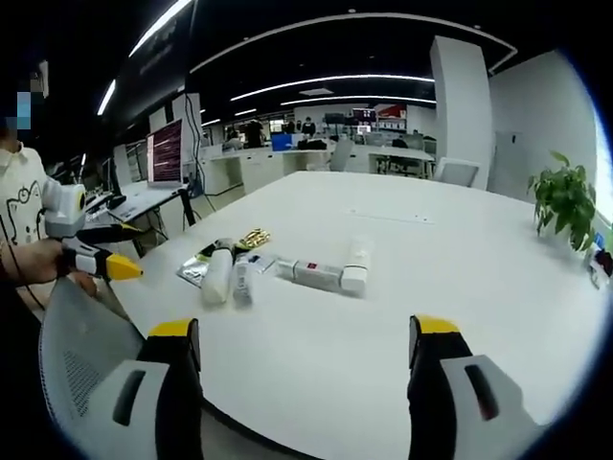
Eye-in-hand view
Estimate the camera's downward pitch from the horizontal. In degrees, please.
27
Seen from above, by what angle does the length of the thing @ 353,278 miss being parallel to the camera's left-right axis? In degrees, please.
73
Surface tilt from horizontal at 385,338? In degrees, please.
0
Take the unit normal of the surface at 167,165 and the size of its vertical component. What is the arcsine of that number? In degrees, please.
12
